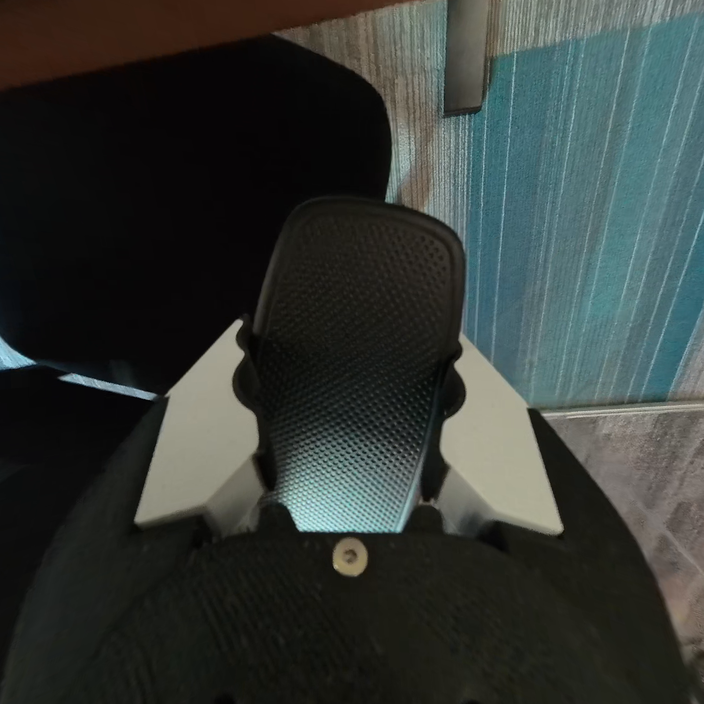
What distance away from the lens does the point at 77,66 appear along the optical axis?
0.090 metres

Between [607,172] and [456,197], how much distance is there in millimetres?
325

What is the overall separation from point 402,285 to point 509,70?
0.788 meters

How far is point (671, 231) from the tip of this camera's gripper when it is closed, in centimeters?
97.2

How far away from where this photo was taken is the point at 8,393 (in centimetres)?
38.1

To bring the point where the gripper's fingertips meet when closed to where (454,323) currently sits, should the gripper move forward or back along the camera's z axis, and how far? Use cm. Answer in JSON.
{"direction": "back", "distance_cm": 4.0}

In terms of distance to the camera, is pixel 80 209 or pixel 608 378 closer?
pixel 80 209

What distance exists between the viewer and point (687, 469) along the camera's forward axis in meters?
1.015

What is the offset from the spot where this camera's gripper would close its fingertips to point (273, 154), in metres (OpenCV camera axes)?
(-0.079, -0.183, 0.143)

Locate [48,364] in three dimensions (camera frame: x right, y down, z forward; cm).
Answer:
(-43.0, 1.7, 41.9)

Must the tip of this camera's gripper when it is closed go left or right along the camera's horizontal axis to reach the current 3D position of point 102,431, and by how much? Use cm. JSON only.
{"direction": "left", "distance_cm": 31.0}

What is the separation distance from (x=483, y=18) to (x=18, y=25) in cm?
79.5

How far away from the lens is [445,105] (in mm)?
619

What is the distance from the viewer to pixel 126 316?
37.1 cm

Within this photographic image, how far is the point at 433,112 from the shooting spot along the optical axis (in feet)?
2.085

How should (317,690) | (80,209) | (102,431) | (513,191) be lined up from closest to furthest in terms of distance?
(317,690) → (80,209) → (102,431) → (513,191)

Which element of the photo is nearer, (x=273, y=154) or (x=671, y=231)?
(x=273, y=154)

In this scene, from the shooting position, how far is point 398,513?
0.413ft

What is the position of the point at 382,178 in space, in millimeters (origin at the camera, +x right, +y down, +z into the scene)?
(33, -190, 324)

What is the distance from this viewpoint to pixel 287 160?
0.976ft

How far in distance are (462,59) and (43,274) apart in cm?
79.3

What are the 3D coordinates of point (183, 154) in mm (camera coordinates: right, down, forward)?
(-168, -197, 295)

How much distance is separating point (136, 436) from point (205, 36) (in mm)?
105

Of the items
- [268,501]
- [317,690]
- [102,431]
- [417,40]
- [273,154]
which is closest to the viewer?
[317,690]

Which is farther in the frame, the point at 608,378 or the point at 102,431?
the point at 608,378

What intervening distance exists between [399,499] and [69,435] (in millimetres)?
425

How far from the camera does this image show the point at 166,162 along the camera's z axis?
29.9cm
